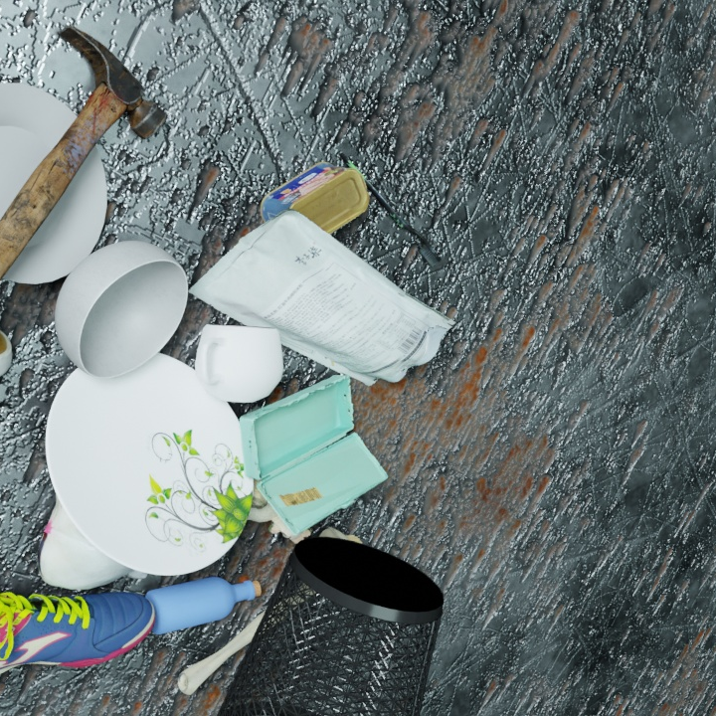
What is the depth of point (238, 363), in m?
0.88
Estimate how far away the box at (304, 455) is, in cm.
97.5
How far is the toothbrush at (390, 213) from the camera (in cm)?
100.8
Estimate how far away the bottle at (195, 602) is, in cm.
102.0
